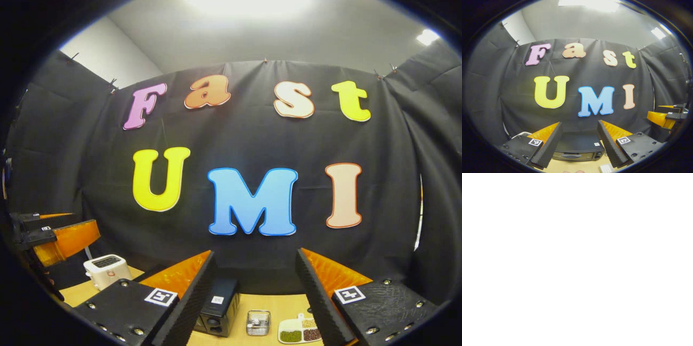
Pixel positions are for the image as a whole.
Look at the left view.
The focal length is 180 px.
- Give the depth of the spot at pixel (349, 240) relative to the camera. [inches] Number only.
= 20.2
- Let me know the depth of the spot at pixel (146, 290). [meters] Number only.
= 0.064
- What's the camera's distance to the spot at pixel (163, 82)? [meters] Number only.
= 0.797
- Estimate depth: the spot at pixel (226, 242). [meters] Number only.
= 0.614
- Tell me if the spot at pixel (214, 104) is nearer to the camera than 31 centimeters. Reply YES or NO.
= NO
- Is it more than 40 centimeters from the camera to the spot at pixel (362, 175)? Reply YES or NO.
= YES
